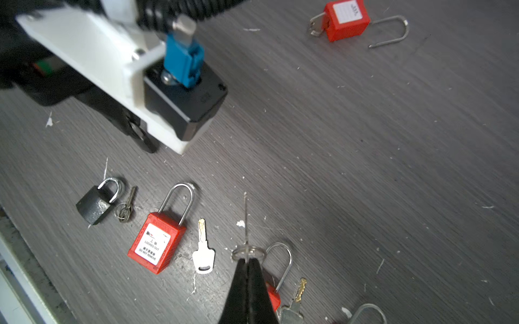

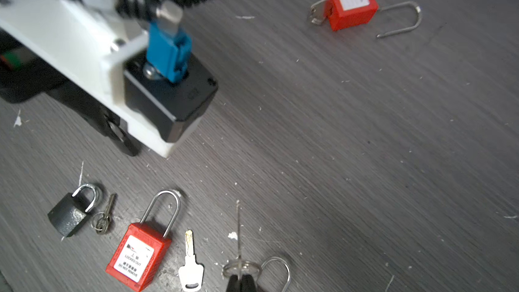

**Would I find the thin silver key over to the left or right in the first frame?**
Left.

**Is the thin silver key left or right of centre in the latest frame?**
Left.

